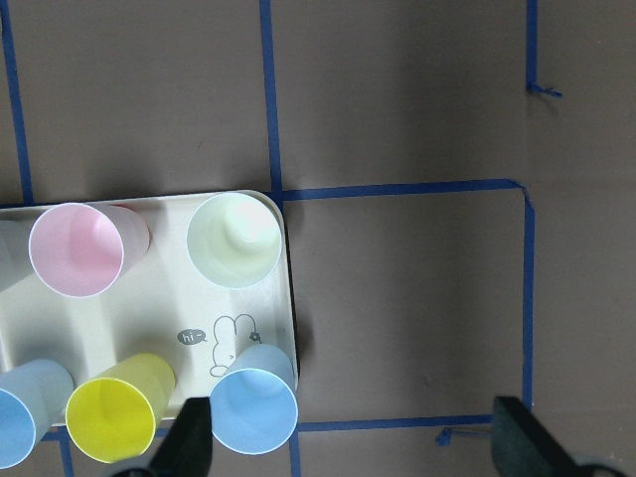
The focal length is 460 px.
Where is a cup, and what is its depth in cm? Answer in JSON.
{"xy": [252, 399], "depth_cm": 45.1}
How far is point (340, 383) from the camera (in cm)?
46.9
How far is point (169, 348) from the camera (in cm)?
46.4
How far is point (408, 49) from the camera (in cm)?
41.9
